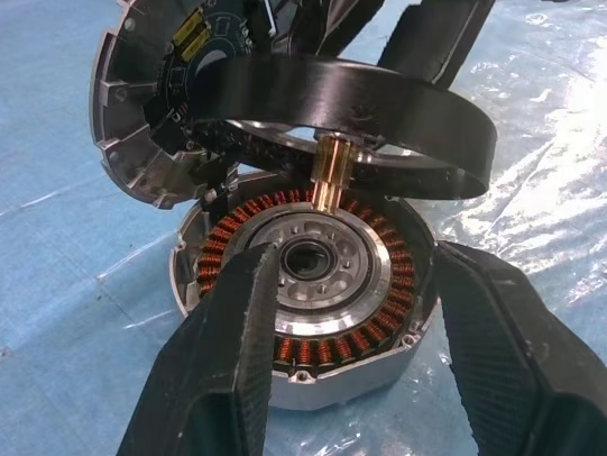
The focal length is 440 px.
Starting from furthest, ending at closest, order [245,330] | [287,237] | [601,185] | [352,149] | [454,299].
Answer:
[601,185] > [287,237] > [352,149] > [454,299] > [245,330]

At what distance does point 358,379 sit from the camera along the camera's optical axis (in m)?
0.130

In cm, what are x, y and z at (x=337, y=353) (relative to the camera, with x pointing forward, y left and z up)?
(12.9, -1.0, -3.6)

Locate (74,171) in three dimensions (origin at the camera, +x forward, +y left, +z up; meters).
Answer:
(0.219, 0.114, 0.028)

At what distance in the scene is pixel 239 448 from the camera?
0.067 meters

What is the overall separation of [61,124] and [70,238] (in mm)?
93

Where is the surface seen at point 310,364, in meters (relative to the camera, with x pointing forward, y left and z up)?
(0.126, -0.002, -0.039)

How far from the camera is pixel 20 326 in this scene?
16.0cm

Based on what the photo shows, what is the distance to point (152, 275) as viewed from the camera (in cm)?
17.7

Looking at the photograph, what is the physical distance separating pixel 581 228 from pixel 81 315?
224mm

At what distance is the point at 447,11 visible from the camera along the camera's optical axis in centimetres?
12.4

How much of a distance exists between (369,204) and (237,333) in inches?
4.44

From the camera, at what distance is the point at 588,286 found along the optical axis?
188mm

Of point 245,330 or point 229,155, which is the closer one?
point 245,330

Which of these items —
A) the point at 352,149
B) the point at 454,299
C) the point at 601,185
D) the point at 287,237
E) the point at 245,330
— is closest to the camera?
the point at 245,330

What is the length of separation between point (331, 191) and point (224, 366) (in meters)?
0.081

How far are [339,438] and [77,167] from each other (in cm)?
17.7

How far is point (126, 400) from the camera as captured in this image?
144 mm

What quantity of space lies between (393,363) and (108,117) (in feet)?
0.336

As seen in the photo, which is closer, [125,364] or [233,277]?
[233,277]

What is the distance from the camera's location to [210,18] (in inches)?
4.39

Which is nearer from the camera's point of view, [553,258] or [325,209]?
[325,209]

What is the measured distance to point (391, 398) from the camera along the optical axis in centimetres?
15.0
